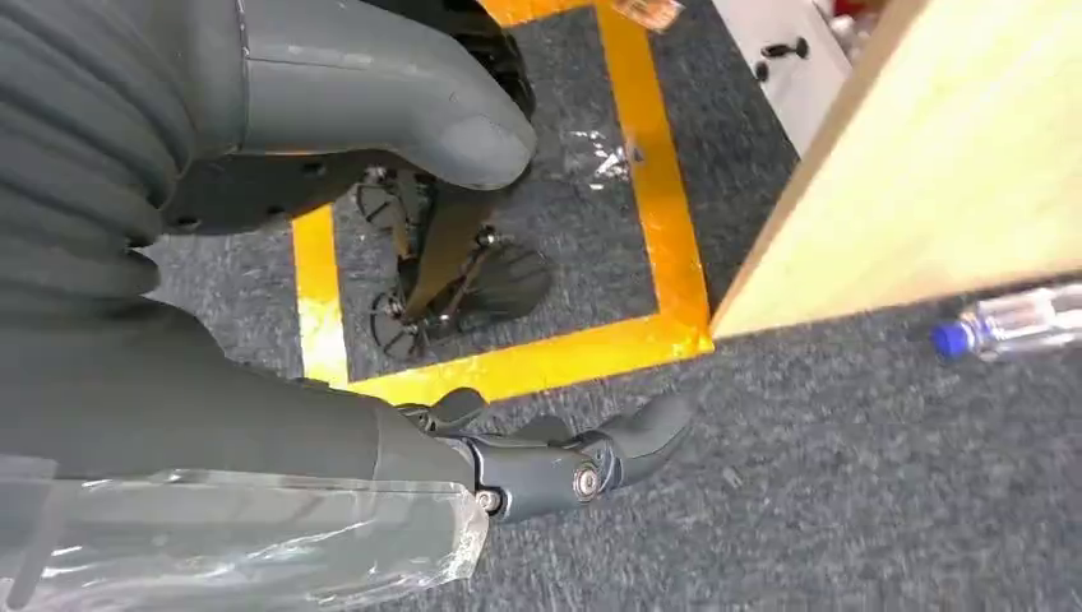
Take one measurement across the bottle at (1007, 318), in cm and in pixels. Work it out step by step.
Real span ≈ 6.2 cm
Opposite edges: (1003, 296), (1014, 353)
Apparent span = √((1014 - 1003)² + (353 - 296)²) = 58 px
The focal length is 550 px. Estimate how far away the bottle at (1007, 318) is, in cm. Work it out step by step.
Distance from the camera = focal length × real span / apparent span = 550 × 6.2 / 58 = 58.8 cm
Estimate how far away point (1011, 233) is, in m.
0.42
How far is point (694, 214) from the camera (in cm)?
70.7
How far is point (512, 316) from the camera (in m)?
0.71
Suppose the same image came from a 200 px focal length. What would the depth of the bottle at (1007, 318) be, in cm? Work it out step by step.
Distance from the camera = focal length × real span / apparent span = 200 × 6.2 / 58 = 21.4 cm
